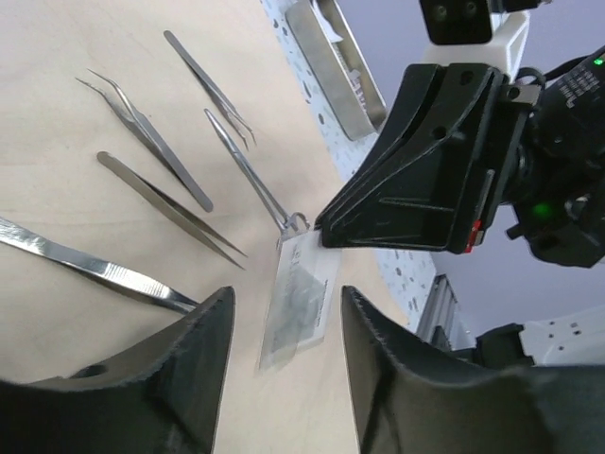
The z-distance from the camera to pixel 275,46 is 0.474 m.
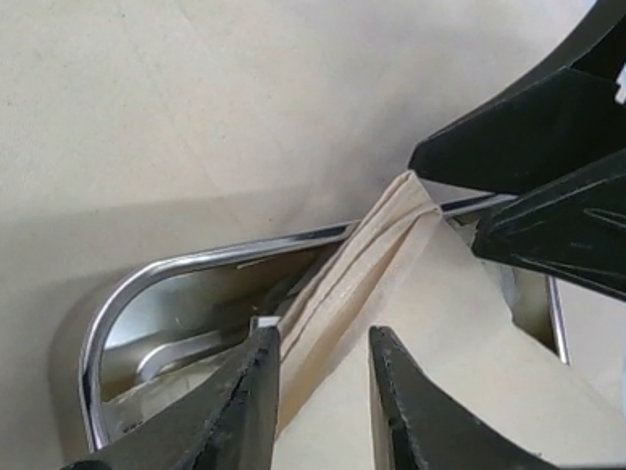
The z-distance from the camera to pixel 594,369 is 0.425 m.
